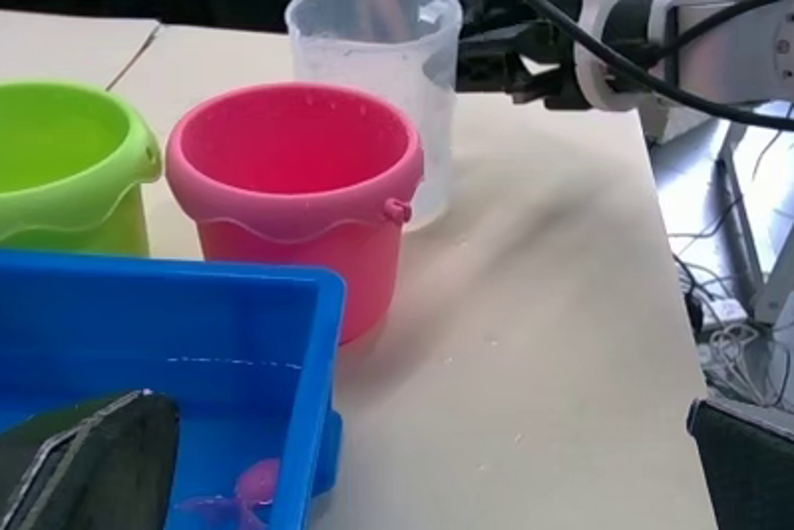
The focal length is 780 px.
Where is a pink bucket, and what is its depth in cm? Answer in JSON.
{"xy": [293, 174], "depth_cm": 38.1}
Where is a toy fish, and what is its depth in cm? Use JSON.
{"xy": [257, 483], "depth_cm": 29.5}
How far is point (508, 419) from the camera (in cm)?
34.5
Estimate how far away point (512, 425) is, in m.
0.343
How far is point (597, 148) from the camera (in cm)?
53.8
